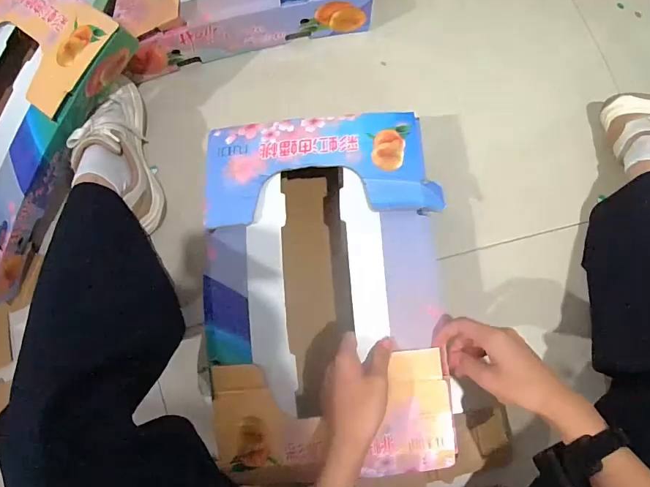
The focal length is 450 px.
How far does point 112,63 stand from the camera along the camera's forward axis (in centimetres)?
49.0

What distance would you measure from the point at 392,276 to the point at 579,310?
0.28m

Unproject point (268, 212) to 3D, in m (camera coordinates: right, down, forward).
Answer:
(-0.063, -0.035, 0.493)

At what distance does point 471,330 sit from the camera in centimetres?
41.0

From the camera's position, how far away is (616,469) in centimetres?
27.1

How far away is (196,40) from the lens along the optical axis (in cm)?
60.2

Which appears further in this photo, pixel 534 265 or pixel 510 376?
pixel 534 265

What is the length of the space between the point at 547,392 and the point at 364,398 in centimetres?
16.4

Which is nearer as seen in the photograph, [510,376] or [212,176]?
[510,376]

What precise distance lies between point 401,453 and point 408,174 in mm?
297

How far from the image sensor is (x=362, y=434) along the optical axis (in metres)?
0.37

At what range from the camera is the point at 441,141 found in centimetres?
60.3

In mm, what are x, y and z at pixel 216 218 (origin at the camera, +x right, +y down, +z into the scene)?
(-123, -29, 496)

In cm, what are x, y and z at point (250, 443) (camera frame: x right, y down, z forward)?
(-8.6, 20.0, 42.9)

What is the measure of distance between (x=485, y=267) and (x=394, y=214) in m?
0.17

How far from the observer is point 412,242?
0.47 metres

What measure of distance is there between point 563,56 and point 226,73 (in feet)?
1.80

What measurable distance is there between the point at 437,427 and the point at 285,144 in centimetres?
35.1

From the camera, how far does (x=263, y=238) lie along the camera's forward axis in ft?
1.60

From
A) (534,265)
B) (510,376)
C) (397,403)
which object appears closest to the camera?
(510,376)

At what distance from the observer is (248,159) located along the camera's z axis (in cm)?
50.5

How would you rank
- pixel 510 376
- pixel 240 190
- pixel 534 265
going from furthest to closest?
pixel 534 265, pixel 240 190, pixel 510 376

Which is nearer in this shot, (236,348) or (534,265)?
(236,348)
